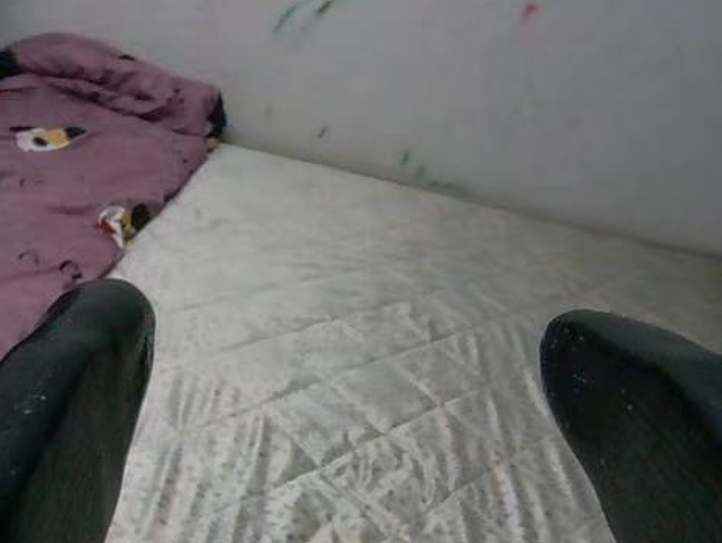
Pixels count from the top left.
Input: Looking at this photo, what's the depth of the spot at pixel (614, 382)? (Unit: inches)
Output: roughly 3.4 inches
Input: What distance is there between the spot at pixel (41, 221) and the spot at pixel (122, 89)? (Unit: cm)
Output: roughly 46.2 centimeters
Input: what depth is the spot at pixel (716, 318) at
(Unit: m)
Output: roughly 1.153 meters
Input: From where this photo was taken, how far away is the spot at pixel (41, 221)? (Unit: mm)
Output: roughly 815 millimeters
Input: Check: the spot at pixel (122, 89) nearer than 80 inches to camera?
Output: yes
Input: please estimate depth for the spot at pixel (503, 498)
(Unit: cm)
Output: roughly 62.9 centimeters
